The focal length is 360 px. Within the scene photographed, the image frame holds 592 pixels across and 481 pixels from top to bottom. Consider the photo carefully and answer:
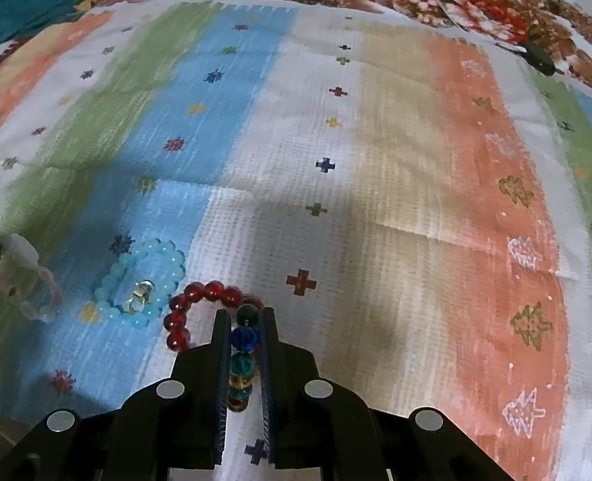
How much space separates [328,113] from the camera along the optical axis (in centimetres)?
33.7

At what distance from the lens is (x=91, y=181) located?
283 mm

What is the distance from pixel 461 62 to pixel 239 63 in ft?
1.023

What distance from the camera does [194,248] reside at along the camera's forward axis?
251 millimetres

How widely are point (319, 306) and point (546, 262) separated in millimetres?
214

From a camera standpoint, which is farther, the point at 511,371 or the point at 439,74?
the point at 439,74

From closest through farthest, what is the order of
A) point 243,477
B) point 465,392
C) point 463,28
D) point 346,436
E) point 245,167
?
1. point 346,436
2. point 243,477
3. point 465,392
4. point 245,167
5. point 463,28

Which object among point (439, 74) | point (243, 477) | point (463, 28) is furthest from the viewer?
point (463, 28)

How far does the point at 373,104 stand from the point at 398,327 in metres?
0.235

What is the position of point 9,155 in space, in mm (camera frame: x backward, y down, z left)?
(-296, -99, 322)

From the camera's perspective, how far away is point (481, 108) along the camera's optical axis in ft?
1.208

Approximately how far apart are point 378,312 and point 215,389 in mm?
169

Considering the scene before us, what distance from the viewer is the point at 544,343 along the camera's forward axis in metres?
0.222

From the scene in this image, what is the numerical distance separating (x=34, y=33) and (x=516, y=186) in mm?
836

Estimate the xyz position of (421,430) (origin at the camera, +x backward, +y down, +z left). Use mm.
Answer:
(-65, 40, -28)

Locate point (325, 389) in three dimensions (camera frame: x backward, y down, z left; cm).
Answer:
(-8.0, 3.6, -0.8)

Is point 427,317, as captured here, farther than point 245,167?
No

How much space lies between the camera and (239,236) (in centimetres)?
25.6

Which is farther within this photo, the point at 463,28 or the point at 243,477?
the point at 463,28

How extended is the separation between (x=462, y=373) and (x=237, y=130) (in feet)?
0.914

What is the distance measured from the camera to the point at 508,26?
0.495 metres

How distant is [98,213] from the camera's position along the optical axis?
266mm

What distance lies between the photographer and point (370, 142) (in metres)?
0.315
